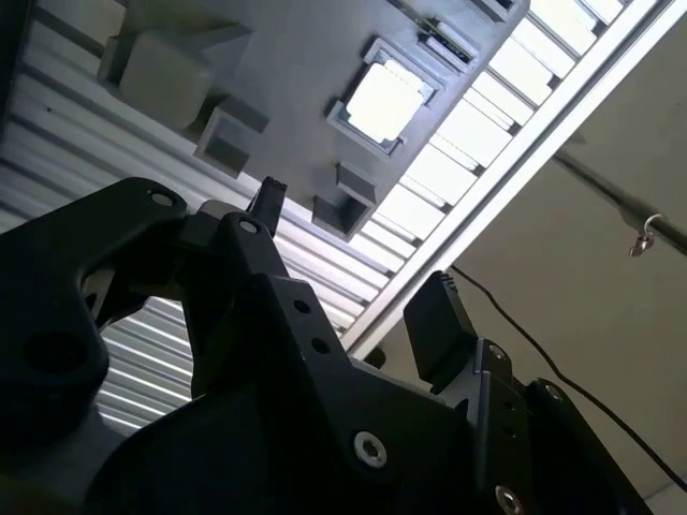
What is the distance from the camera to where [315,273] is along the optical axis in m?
0.389

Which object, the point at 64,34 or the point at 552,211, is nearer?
the point at 64,34

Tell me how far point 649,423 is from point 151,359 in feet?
6.962

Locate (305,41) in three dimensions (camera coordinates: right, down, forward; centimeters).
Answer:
(-2.5, -14.4, 28.2)

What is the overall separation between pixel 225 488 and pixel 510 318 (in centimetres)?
153.2

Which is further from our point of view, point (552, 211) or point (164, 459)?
point (552, 211)

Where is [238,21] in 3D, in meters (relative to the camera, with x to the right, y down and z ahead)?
(-0.068, -0.154, 0.276)

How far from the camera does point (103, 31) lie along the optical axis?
0.926 feet

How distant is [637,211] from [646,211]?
12 millimetres

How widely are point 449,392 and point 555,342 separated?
162.7cm

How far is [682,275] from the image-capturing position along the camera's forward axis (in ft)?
4.510

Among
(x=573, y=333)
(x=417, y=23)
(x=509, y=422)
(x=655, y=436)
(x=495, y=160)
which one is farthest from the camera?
(x=655, y=436)

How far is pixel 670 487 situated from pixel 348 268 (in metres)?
2.655

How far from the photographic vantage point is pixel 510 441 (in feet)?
0.263

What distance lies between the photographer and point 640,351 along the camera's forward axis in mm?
1554

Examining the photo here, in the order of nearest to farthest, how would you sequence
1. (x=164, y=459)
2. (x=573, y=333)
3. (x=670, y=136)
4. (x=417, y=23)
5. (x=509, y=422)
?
1. (x=164, y=459)
2. (x=509, y=422)
3. (x=417, y=23)
4. (x=670, y=136)
5. (x=573, y=333)

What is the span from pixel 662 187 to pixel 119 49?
1455mm

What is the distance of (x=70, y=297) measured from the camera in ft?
0.211

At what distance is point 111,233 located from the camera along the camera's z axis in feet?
0.265

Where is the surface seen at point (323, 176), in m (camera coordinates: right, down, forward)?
(-0.015, -0.063, 0.333)

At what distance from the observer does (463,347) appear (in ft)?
0.394

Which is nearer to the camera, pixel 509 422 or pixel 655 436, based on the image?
pixel 509 422

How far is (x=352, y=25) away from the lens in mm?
277
